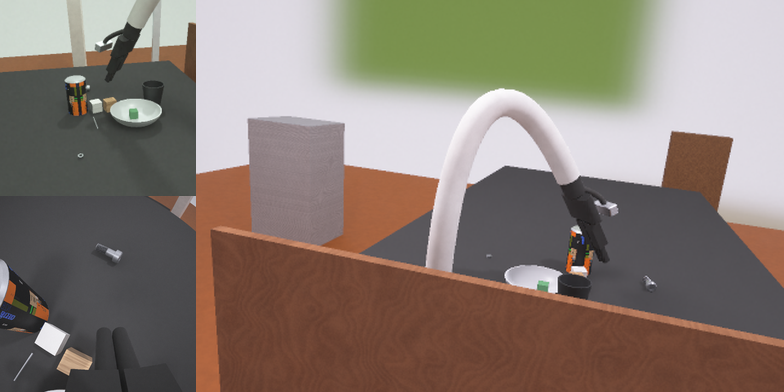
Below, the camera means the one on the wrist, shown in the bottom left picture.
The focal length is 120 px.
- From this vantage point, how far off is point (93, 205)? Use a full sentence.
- Looking through the camera, point (93, 205) is about 30.6 cm away.
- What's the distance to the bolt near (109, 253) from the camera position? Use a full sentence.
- In camera coordinates, the bolt near (109, 253) has a depth of 21.9 cm.
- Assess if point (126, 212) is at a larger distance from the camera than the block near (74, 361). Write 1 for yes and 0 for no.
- 1
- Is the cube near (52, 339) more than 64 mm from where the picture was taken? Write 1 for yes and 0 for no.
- 1
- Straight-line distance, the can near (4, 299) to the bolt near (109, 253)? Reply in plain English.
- Straight-line distance, the can near (4, 299) to the bolt near (109, 253): 18.8 cm.
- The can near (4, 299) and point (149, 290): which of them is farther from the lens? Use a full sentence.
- Of the can near (4, 299) and point (149, 290), the more distant from the viewpoint is point (149, 290).
